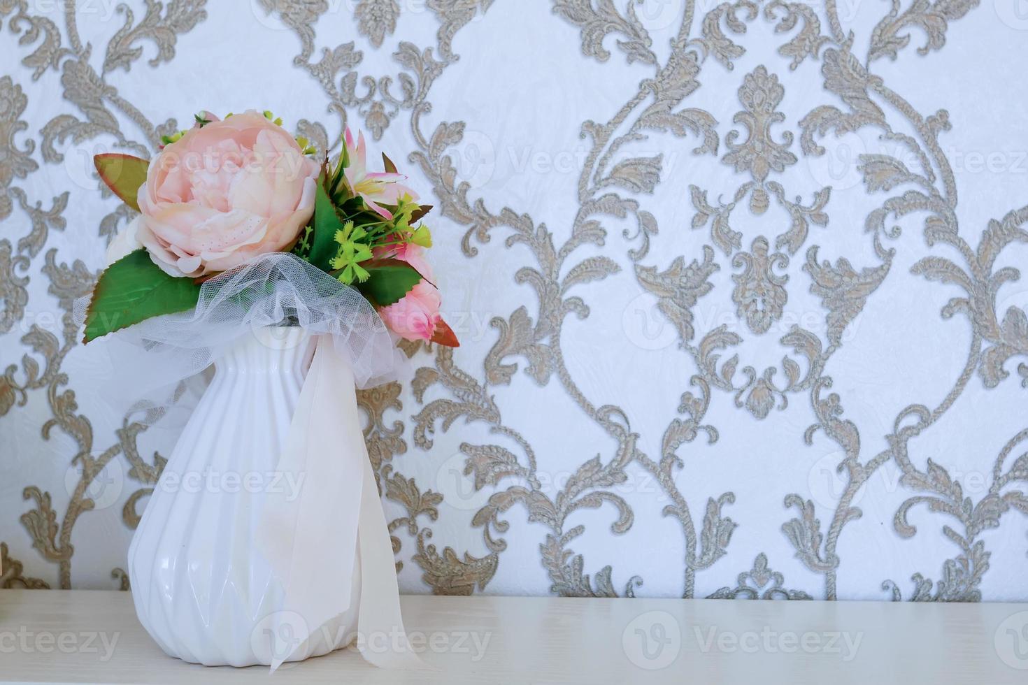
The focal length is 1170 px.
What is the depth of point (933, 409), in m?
0.854
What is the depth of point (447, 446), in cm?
86.7
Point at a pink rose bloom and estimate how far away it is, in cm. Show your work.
Pixel: (224, 196)
Edges: (140, 242), (302, 153)
Size in the image = sqrt((302 - 140)^2 + (242 - 153)^2) = 185 px
Real size ≈ 10.7 cm
Depth = focal length * real size / size in the image = 1170 * 10.7 / 185 = 67.7 cm
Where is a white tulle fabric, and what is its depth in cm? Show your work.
Pixel: (229, 321)
Edges: (91, 367), (368, 305)
Size in the image = sqrt((368 - 91)^2 + (367 - 305)^2) = 284 px
Real size ≈ 17.0 cm
Depth = focal length * real size / size in the image = 1170 * 17.0 / 284 = 70.0 cm
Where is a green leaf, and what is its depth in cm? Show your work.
Pixel: (136, 295)
Edges: (85, 312), (191, 278)
Size in the image = sqrt((191 - 85)^2 + (312 - 278)^2) = 111 px
Real size ≈ 6.6 cm
Depth = focal length * real size / size in the image = 1170 * 6.6 / 111 = 69.6 cm
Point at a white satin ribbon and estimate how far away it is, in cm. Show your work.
Pixel: (332, 521)
Edges: (319, 336), (372, 662)
Size in the image = sqrt((372 - 319)^2 + (662 - 336)^2) = 330 px
Real size ≈ 19.8 cm
Depth = focal length * real size / size in the image = 1170 * 19.8 / 330 = 70.2 cm
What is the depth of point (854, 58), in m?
0.858
